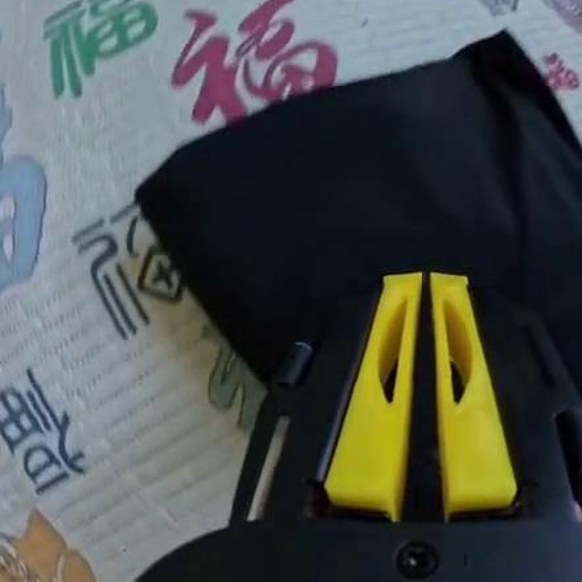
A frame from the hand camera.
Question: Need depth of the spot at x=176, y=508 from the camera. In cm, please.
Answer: roughly 21.4 cm

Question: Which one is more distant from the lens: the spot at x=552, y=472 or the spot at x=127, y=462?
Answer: the spot at x=127, y=462

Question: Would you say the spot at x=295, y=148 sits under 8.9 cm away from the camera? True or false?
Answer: false

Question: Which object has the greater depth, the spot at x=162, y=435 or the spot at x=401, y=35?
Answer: the spot at x=401, y=35

